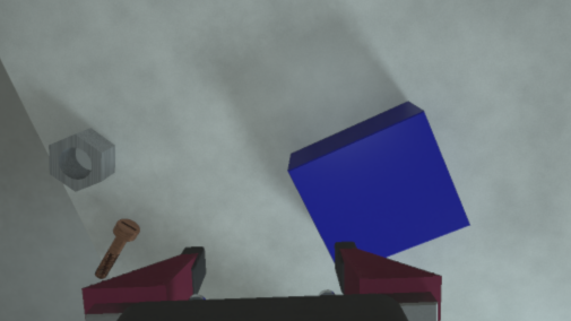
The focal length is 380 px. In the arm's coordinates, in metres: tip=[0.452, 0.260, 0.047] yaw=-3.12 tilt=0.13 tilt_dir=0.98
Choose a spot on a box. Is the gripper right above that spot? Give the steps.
Box: at (379, 184)
Spot straight below the gripper: (289, 155)
Error right in the image ~ 0.059 m
Error up in the image ~ -0.008 m
Image right, in the arm's axes = (cos(yaw), sin(yaw)) = (cos(-3.12), sin(-3.12)) = (-1.000, -0.022)
Image up, in the arm's axes = (-sin(yaw), cos(yaw)) = (0.022, -1.000)
Move = error right * image right + error up * image up = 0.059 * (-1.000, -0.022) + (-0.008) * (0.022, -1.000) = (-0.059, 0.007) m
Target = tip + move = (0.452, 0.260) + (-0.059, 0.007) = (0.393, 0.267) m
Distance to move = sqrt((-0.059)**2 + 0.007**2) = 0.059 m
Lined up (within 0.02 m)? 0.059 >= 0.02, so no
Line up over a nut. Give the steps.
Nut: at (70, 165)
Spot straight below the gripper: (289, 155)
Error right in the image ~ -0.165 m
Error up in the image ~ -0.003 m
Image right, in the arm's axes = (cos(yaw), sin(yaw)) = (cos(-3.12), sin(-3.12)) = (-1.000, -0.022)
Image up, in the arm's axes = (-sin(yaw), cos(yaw)) = (0.022, -1.000)
Move = error right * image right + error up * image up = -0.165 * (-1.000, -0.022) + (-0.003) * (0.022, -1.000) = (0.165, 0.007) m
Target = tip + move = (0.452, 0.260) + (0.165, 0.007) = (0.617, 0.267) m
Distance to move = sqrt(0.165**2 + 0.007**2) = 0.165 m
Already lined up (within 0.02 m)? 0.165 >= 0.02, so no
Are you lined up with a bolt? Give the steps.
Bolt: at (123, 234)
Spot straight below the gripper: (289, 155)
Error right in the image ~ -0.127 m
Error up in the image ~ -0.055 m
Image right, in the arm's axes = (cos(yaw), sin(yaw)) = (cos(-3.12), sin(-3.12)) = (-1.000, -0.022)
Image up, in the arm's axes = (-sin(yaw), cos(yaw)) = (0.022, -1.000)
Move = error right * image right + error up * image up = -0.127 * (-1.000, -0.022) + (-0.055) * (0.022, -1.000) = (0.126, 0.058) m
Target = tip + move = (0.452, 0.260) + (0.126, 0.058) = (0.578, 0.318) m
Distance to move = sqrt(0.126**2 + 0.058**2) = 0.139 m
Lined up (within 0.02 m)? 0.139 >= 0.02, so no
